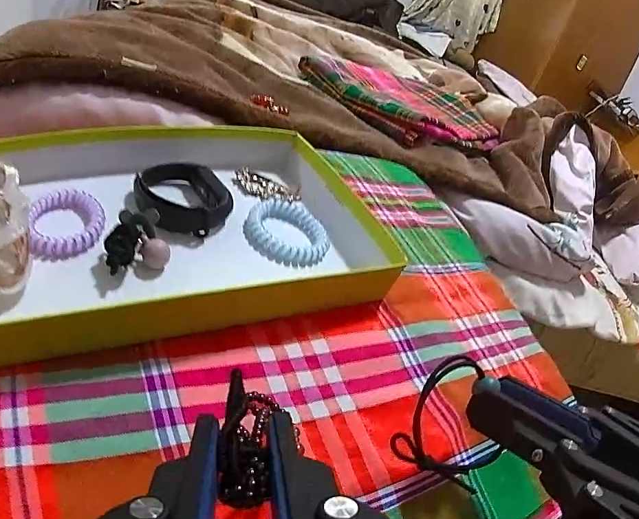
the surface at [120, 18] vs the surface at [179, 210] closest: The surface at [179, 210].
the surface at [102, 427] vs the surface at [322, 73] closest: The surface at [102, 427].
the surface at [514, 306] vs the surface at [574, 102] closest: The surface at [514, 306].
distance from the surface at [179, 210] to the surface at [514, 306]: 26.8 cm.
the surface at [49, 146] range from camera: 22.6 cm.
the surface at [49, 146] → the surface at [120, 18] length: 38.2 cm.
